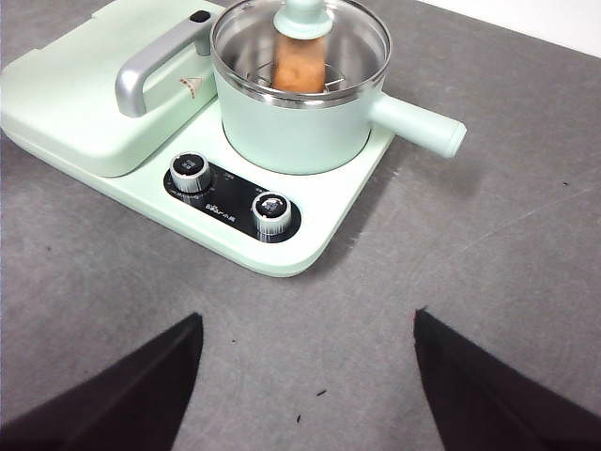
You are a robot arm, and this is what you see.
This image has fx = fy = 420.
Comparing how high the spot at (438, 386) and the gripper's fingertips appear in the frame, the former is lower.
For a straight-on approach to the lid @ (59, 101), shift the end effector 8.9 in left and 1.4 in up.
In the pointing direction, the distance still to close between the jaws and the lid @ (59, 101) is 11.8 in.
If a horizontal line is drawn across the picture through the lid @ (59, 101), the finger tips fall below it.
